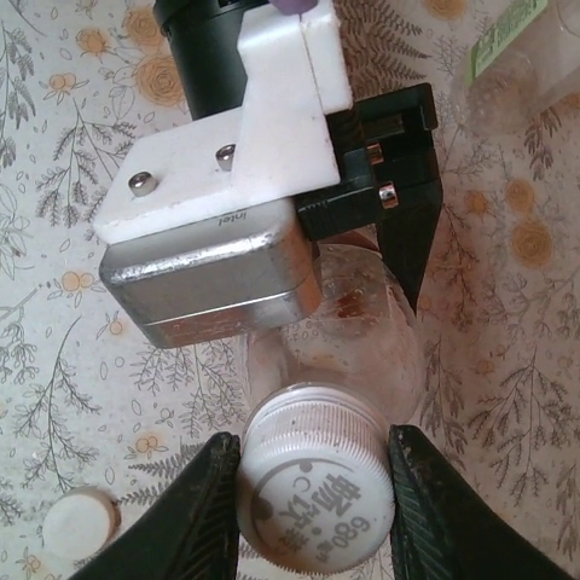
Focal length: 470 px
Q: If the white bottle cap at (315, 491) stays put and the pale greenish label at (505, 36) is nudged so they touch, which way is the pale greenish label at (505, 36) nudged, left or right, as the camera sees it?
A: left
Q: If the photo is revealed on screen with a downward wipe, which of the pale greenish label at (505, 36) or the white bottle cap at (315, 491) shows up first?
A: the pale greenish label
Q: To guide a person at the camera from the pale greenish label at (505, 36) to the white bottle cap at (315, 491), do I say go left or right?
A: left
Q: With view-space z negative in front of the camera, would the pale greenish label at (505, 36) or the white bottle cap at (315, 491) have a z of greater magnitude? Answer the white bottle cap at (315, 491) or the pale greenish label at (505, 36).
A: the pale greenish label
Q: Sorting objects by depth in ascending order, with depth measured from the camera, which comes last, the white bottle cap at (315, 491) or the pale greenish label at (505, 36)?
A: the pale greenish label
